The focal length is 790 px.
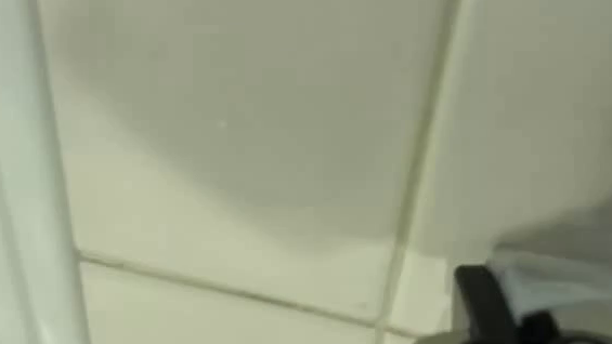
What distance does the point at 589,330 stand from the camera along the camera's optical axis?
0.557 feet

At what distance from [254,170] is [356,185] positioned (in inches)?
0.91

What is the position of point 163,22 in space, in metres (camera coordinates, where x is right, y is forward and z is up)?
(-0.028, 0.159, 0.029)

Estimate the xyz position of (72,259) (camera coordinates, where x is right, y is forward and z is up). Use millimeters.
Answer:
(-60, 209, -23)

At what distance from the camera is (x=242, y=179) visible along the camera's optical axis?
0.178 m

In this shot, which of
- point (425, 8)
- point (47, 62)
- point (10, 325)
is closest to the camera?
point (425, 8)

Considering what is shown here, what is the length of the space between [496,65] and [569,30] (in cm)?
1.4

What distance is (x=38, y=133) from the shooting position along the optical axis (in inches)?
7.29

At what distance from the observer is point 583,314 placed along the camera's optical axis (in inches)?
6.58

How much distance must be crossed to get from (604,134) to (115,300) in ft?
0.437

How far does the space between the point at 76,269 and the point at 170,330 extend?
30 mm

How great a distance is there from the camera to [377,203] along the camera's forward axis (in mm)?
173

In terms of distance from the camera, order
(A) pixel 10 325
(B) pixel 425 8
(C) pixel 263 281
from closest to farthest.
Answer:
(B) pixel 425 8, (C) pixel 263 281, (A) pixel 10 325

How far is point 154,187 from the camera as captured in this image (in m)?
0.187

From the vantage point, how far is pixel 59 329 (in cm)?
23.0

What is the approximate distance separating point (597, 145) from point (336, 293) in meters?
0.073

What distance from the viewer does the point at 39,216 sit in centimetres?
20.2

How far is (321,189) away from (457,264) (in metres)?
0.035

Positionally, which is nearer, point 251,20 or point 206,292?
point 251,20

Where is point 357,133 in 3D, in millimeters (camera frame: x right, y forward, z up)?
(11, 163, 8)

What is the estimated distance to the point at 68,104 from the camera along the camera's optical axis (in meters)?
0.178

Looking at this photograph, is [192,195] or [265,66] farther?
[192,195]

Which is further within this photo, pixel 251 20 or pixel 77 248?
pixel 77 248
